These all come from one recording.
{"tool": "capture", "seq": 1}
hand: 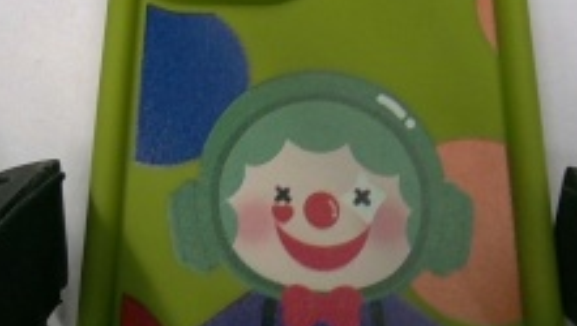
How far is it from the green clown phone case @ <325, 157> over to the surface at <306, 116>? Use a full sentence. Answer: The direct distance between the green clown phone case @ <325, 157> and the surface at <306, 116> works out to 0.8 cm.
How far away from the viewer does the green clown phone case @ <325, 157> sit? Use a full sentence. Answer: Relative to the camera, the green clown phone case @ <325, 157> sits at a depth of 9.3 cm.
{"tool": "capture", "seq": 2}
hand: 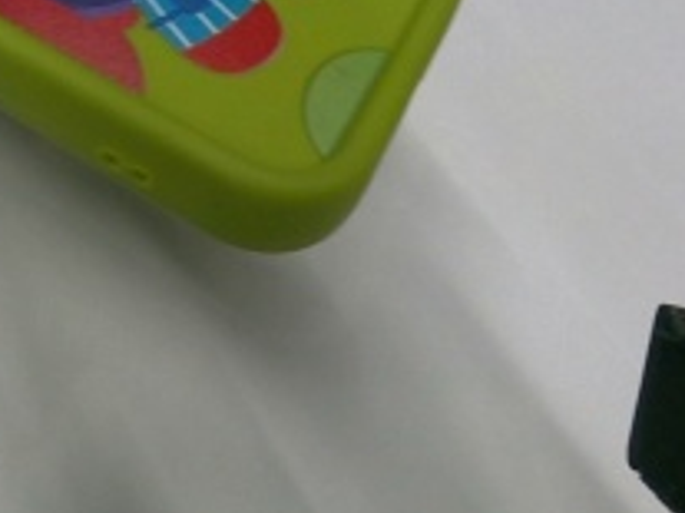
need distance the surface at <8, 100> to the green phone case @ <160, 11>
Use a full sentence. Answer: The surface at <8, 100> and the green phone case @ <160, 11> are 2.5 cm apart.
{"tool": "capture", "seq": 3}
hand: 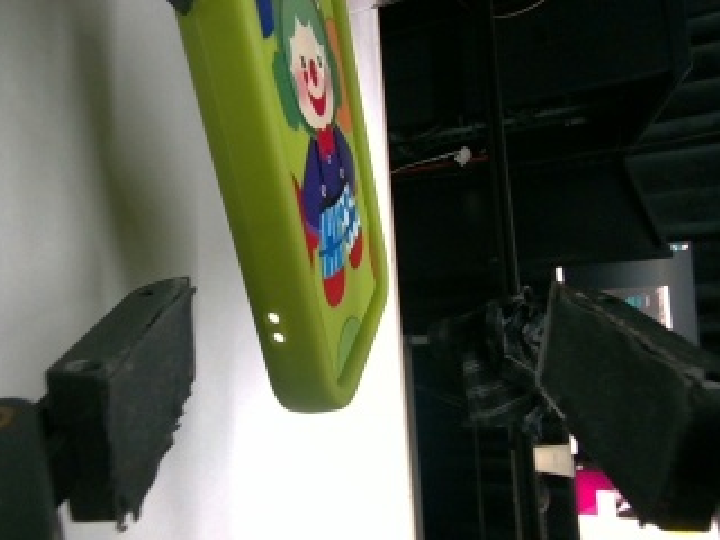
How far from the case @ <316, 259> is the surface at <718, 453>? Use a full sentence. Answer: The segment joining the surface at <718, 453> and the case @ <316, 259> has a length of 7.4 cm.
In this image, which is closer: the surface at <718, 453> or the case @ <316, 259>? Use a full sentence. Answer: Of the surface at <718, 453> and the case @ <316, 259>, the camera is closer to the surface at <718, 453>.
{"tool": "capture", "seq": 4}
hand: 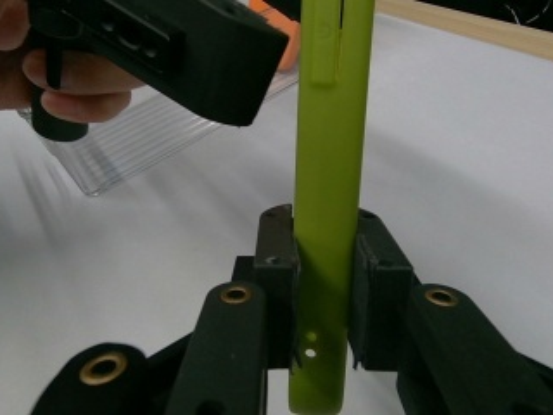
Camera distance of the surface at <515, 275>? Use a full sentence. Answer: Along the camera's viewing axis, the surface at <515, 275> is 19.1 cm out.
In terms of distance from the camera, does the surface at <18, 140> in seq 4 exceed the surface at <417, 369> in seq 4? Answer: yes
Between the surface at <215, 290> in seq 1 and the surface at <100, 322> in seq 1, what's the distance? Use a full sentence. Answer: The straight-line distance between the surface at <215, 290> in seq 1 and the surface at <100, 322> in seq 1 is 1.7 cm.
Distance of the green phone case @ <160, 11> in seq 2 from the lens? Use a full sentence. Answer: The camera's distance to the green phone case @ <160, 11> in seq 2 comes out to 9.9 cm.
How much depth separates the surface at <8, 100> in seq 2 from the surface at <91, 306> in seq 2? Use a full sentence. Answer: Depth-wise, the surface at <91, 306> in seq 2 exceeds the surface at <8, 100> in seq 2 by 5.3 cm.
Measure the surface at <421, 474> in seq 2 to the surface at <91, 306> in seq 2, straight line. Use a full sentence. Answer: The distance from the surface at <421, 474> in seq 2 to the surface at <91, 306> in seq 2 is 7.8 cm.
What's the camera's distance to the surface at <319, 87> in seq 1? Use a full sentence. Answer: The depth at the surface at <319, 87> in seq 1 is 8.9 cm.
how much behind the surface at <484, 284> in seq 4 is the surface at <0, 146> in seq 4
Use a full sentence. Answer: The depth of the surface at <0, 146> in seq 4 exceeds that of the surface at <484, 284> in seq 4 by 15.5 cm.
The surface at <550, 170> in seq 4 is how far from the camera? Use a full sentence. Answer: The camera's distance to the surface at <550, 170> in seq 4 comes out to 23.5 cm.
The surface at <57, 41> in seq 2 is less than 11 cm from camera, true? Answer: yes
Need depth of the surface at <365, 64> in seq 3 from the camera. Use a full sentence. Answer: The distance from the camera to the surface at <365, 64> in seq 3 is 39.2 cm.
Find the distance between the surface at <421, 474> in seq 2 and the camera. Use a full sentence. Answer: The distance between the lens and the surface at <421, 474> in seq 2 is 15.3 cm.
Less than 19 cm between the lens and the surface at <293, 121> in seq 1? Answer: yes
